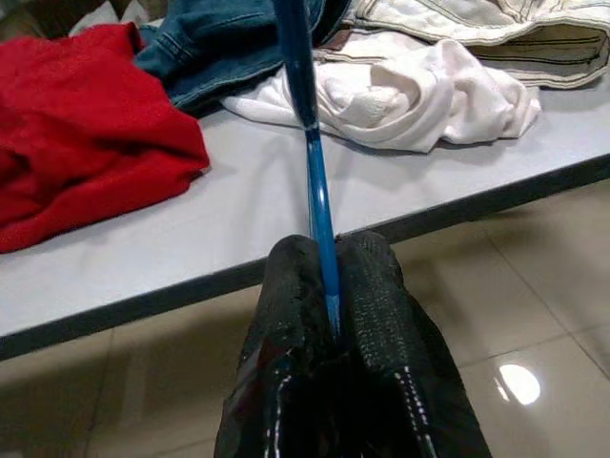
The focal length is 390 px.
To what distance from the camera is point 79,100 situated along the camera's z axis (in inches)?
9.22

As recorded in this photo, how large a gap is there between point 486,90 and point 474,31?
8.9cm

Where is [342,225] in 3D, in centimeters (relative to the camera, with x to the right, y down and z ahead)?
(1.8, 0.1, 18.8)

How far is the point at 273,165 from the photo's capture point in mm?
233

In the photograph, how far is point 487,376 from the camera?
0.824m

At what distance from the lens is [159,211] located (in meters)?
0.217

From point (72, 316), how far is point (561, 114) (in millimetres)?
275

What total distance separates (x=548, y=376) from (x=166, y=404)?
0.840 metres

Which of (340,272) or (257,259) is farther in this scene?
(257,259)

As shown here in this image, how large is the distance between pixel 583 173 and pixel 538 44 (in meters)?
0.098

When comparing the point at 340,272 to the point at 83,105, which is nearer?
the point at 340,272

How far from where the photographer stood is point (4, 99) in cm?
22.4

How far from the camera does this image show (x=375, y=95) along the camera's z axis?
0.209m

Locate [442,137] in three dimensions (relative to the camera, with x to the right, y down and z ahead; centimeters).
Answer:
(7.2, -4.5, 20.2)

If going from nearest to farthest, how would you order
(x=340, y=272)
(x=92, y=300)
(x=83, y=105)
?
(x=340, y=272), (x=92, y=300), (x=83, y=105)

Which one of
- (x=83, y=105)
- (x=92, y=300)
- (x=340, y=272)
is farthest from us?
(x=83, y=105)

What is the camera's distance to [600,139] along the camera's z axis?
199mm

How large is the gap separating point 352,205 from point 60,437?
1015 millimetres

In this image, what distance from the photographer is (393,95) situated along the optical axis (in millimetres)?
202

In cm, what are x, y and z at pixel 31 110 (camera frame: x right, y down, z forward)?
(-15.5, -6.4, 21.7)

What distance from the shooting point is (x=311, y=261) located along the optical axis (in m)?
0.078

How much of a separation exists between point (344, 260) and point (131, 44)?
317 millimetres

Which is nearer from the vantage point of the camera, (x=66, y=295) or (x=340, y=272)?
(x=340, y=272)
